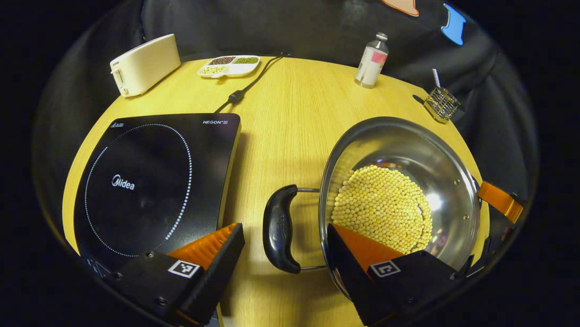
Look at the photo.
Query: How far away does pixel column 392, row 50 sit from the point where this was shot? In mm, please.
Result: 370 millimetres
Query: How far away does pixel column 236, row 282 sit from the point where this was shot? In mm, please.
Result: 134 millimetres
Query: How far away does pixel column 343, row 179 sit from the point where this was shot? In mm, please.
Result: 201 millimetres
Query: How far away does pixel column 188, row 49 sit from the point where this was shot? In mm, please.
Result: 431 millimetres
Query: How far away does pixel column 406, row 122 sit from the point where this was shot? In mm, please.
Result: 179 millimetres
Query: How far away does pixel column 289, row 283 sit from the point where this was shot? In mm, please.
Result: 139 millimetres
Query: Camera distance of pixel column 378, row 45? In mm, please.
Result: 276 millimetres
